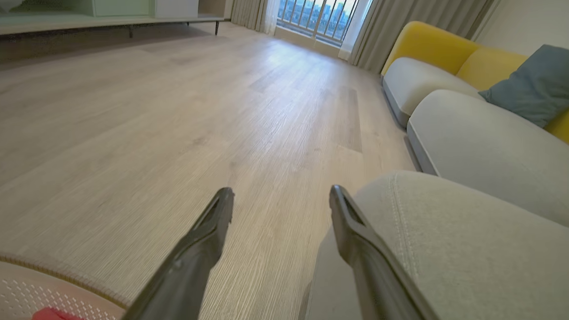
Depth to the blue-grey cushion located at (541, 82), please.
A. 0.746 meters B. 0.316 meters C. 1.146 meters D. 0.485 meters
C. 1.146 meters
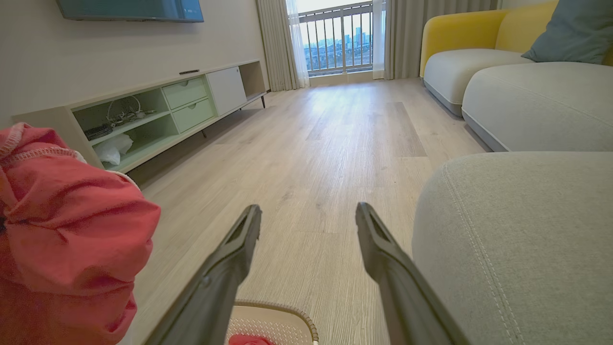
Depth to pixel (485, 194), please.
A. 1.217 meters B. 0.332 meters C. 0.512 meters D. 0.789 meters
B. 0.332 meters
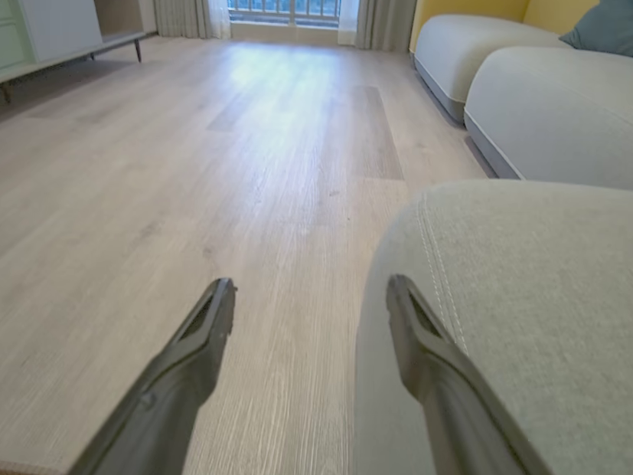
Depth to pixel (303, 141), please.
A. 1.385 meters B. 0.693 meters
A. 1.385 meters
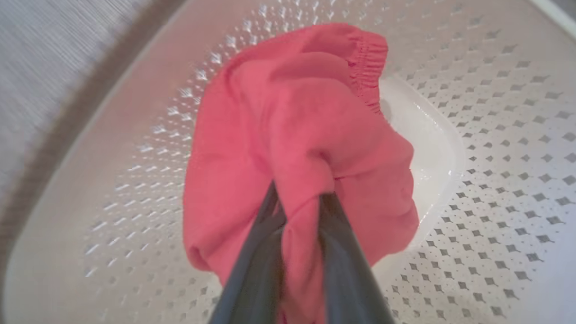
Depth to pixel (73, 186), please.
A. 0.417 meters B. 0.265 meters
B. 0.265 meters
